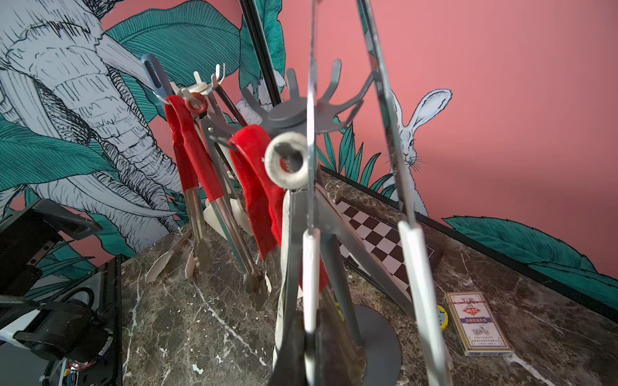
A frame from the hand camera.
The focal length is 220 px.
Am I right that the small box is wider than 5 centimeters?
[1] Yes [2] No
[1] Yes

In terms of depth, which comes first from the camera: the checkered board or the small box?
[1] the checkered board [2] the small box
[2] the small box

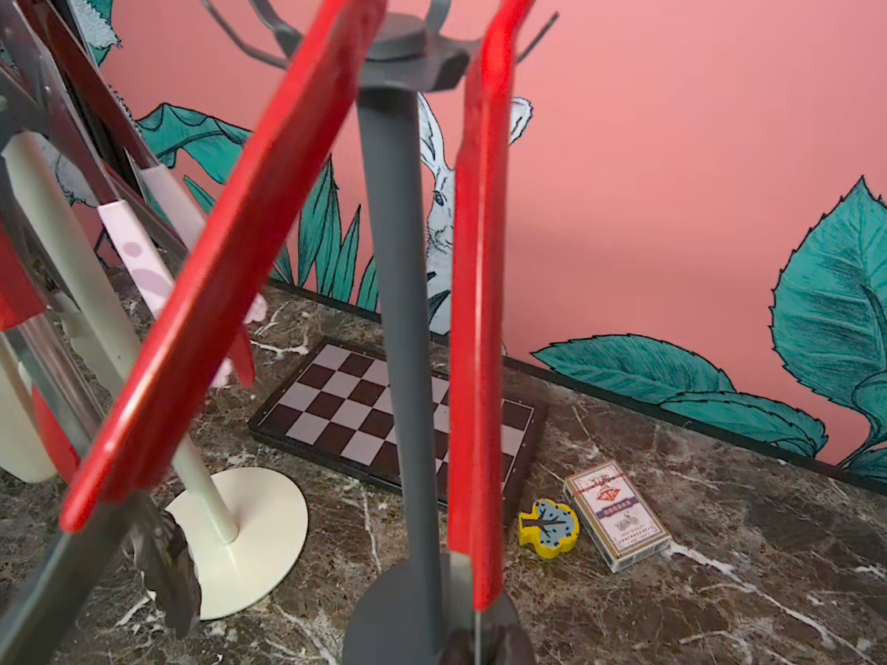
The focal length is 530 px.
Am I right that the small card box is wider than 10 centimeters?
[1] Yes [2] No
[2] No

